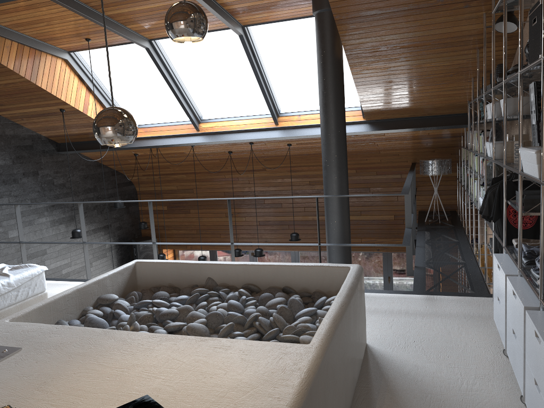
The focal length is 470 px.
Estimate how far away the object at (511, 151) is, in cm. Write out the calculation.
Opposite edges: (485, 145), (530, 145)
True span ≈ 37.7 cm
Apparent span = 530 − 485 = 45 px
Depth = focal length × true span ÷ apparent span = 470 × 37.7 ÷ 45 = 393.8 cm
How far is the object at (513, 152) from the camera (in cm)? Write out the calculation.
Opposite edges: (512, 140), (512, 163)
True span ≈ 16.9 cm
Apparent span = 163 − 140 = 23 px
Depth = focal length × true span ÷ apparent span = 470 × 16.9 ÷ 23 = 345.3 cm
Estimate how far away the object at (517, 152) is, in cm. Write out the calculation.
Opposite edges: (517, 140), (517, 163)
True span ≈ 16.5 cm
Apparent span = 163 − 140 = 23 px
Depth = focal length × true span ÷ apparent span = 470 × 16.5 ÷ 23 = 337.2 cm
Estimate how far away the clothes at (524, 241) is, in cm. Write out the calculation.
Opposite edges: (512, 243), (540, 243)
True span ≈ 18.7 cm
Apparent span = 540 − 512 = 28 px
Depth = focal length × true span ÷ apparent span = 470 × 18.7 ÷ 28 = 313.9 cm
